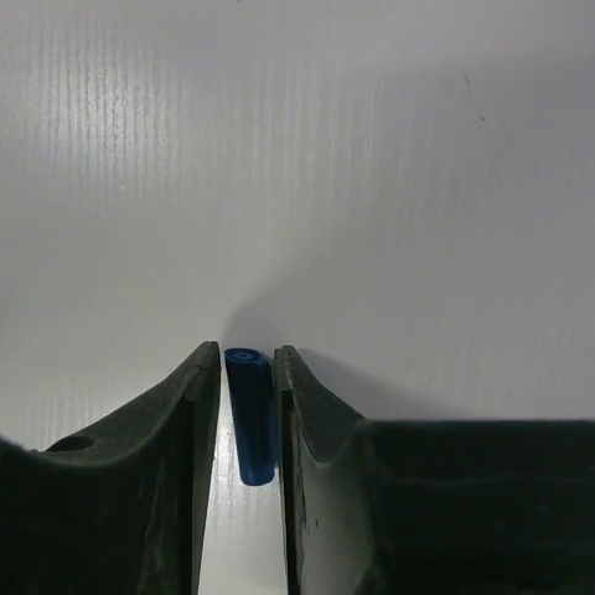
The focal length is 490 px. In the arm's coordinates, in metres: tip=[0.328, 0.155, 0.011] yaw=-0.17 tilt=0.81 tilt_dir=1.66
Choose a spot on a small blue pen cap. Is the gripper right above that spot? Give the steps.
Small blue pen cap: pixel (254, 414)
Spot straight below the gripper: (255, 349)
Offset right in the image: about 0.000 m
Offset up in the image: about -0.019 m
Image right, in the arm's axes = (cos(yaw), sin(yaw)) = (cos(-0.17), sin(-0.17)) = (0.986, -0.169)
Image up, in the arm's axes = (-sin(yaw), cos(yaw)) = (0.169, 0.986)
Move = offset right * image right + offset up * image up = 0.000 * (0.986, -0.169) + (-0.019) * (0.169, 0.986) = (-0.003, -0.019) m
Target = tip + move = (0.328, 0.155) + (-0.003, -0.019) = (0.325, 0.136) m
Distance to move = sqrt((-0.003)^2 + (-0.019)^2) = 0.019 m
Lined up (within 0.02 m)? 0.019 < 0.02, so yes
